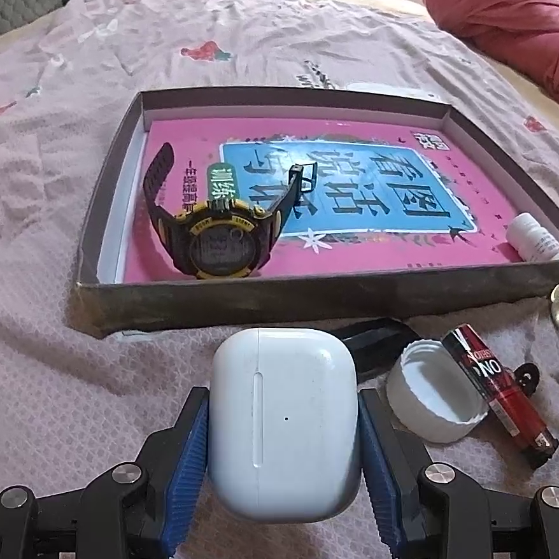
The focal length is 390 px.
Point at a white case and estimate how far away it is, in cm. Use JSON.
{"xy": [285, 461], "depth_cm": 9.8}
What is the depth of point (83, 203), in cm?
22.5
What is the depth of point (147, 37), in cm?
47.8
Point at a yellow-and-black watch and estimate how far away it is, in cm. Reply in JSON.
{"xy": [225, 237], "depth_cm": 17.2}
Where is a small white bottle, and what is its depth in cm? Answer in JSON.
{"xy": [536, 246], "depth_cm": 21.4}
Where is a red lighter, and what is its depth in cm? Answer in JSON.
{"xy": [508, 401], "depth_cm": 15.3}
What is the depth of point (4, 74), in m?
0.37
